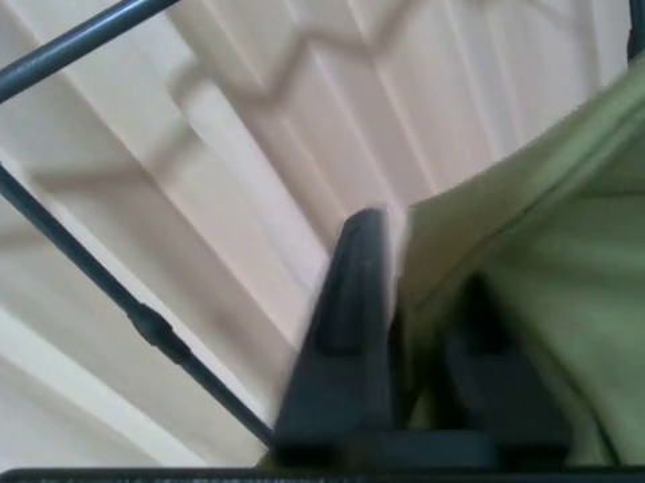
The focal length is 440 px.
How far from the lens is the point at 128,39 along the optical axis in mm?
514

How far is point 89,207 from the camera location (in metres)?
0.63

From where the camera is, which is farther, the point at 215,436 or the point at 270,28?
the point at 215,436

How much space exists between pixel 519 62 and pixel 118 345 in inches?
32.22

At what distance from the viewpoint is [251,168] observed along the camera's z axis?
2.017ft

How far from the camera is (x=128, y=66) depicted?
0.59 metres

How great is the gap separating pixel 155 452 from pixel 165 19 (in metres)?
0.85

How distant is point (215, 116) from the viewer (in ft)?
1.88

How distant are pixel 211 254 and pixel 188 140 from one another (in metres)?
0.21

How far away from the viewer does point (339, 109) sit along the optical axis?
645mm

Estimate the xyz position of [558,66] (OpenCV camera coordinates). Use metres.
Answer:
(0.396, -0.296, 0.699)

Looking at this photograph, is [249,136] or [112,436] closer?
[249,136]

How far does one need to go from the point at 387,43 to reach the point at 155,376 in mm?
695

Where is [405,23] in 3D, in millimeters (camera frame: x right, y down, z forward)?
(121, -318, 627)

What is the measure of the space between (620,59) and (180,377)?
0.98m

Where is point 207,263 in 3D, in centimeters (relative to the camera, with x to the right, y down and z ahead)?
(-19.4, 3.7, 77.3)

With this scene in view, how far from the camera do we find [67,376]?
2.520ft

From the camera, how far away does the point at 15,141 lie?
56.4 cm

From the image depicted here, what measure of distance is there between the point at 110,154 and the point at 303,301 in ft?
1.33

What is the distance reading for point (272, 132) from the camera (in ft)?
2.23

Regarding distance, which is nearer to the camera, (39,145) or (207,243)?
(39,145)
